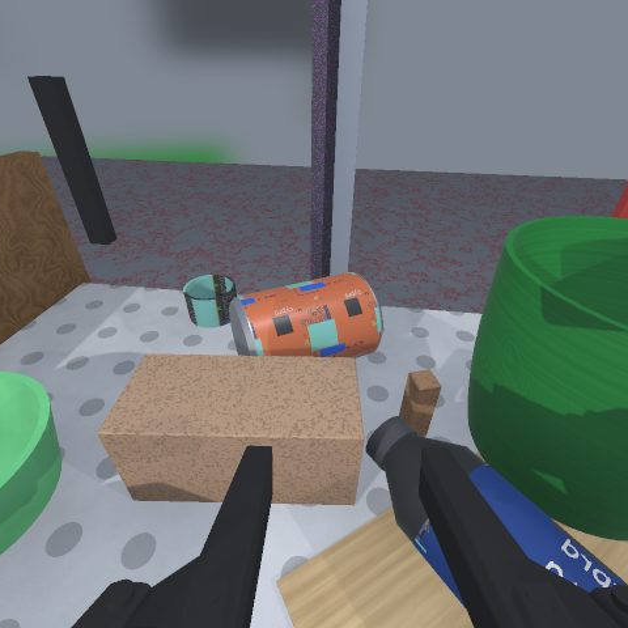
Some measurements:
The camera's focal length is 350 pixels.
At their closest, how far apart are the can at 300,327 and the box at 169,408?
1.2 cm
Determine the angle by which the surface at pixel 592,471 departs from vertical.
6 deg
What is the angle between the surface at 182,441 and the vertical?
1 deg
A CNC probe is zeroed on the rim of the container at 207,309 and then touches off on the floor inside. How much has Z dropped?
2.7 cm
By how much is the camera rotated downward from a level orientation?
35 deg
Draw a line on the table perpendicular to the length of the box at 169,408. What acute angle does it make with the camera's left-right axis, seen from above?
90 deg
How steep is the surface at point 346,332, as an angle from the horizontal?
70 deg
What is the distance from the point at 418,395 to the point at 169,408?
14.6 cm
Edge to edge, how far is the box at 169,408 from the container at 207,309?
11.2 cm
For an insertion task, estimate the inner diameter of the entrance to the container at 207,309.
4.6 cm
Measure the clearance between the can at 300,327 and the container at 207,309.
4.4 cm
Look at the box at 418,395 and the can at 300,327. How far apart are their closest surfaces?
5.3 cm
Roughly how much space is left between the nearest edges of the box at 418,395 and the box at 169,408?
3.6 cm
